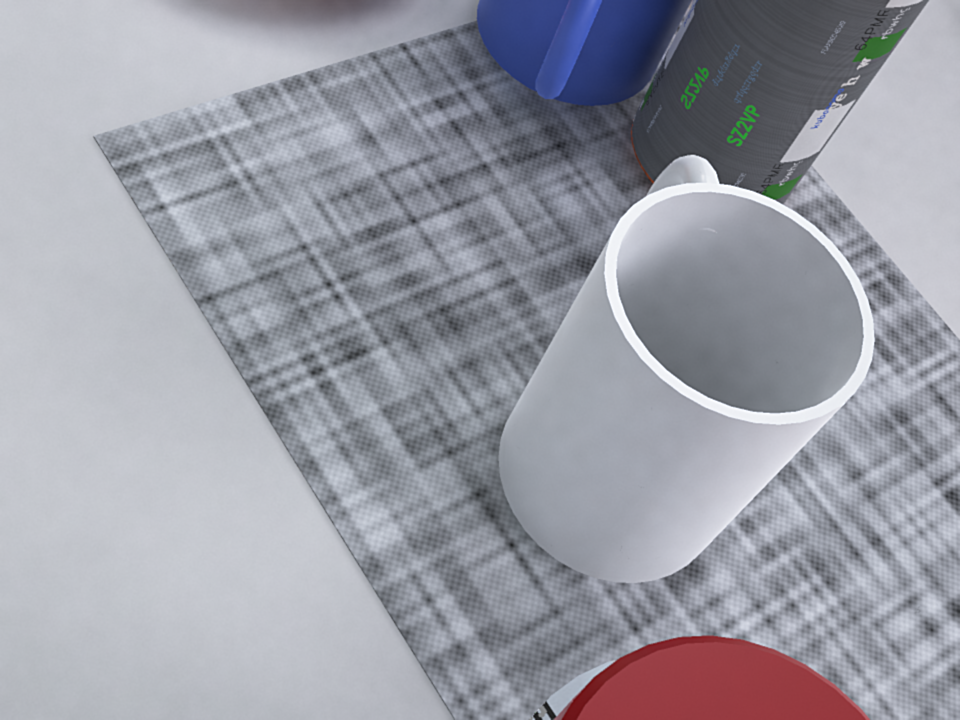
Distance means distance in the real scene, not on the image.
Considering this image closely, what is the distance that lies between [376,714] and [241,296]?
0.460 feet

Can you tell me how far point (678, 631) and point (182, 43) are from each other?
0.873ft

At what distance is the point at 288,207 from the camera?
0.46 meters

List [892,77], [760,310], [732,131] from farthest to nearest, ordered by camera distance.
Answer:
1. [892,77]
2. [732,131]
3. [760,310]

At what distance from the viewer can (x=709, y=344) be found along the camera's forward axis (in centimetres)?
42.1

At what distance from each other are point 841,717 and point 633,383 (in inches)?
4.58

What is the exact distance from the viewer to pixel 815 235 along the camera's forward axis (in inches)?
14.53

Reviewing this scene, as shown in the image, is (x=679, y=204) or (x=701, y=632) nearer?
(x=679, y=204)

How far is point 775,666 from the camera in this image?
244 millimetres

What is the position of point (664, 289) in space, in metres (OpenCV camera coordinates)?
(0.055, -0.021, 0.407)

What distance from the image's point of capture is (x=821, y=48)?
0.42m

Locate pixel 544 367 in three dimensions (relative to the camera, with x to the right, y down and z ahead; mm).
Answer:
(18, 2, 389)

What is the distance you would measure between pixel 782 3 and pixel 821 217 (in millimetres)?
120

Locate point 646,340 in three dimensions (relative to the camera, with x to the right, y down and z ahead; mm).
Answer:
(53, -6, 430)

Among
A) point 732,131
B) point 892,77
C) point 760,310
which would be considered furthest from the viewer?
point 892,77

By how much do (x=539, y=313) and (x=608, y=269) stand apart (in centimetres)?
11.7

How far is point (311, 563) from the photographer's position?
1.288 feet

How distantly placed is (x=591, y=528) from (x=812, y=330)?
0.276ft

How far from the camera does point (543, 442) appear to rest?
38.8 centimetres

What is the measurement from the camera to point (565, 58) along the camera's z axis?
45.0cm

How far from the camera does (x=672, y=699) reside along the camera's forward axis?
23.5 cm

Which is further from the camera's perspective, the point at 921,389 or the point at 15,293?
the point at 921,389
